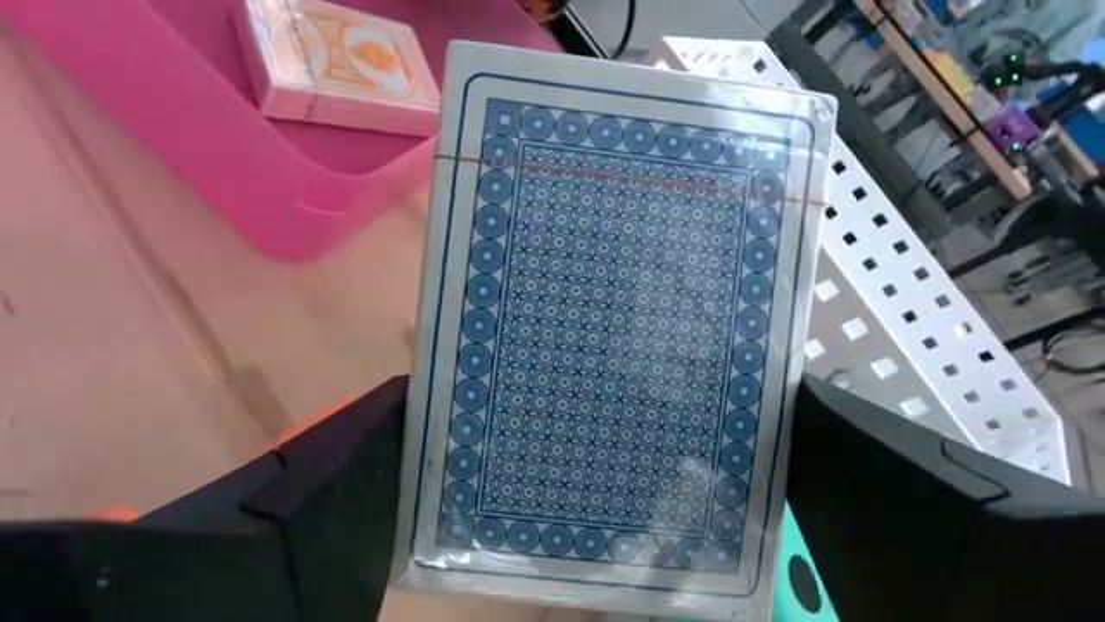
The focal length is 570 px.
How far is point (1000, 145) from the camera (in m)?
2.314
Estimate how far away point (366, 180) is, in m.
0.186
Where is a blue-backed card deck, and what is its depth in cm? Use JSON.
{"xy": [615, 329], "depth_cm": 9.0}
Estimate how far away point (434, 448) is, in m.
0.090
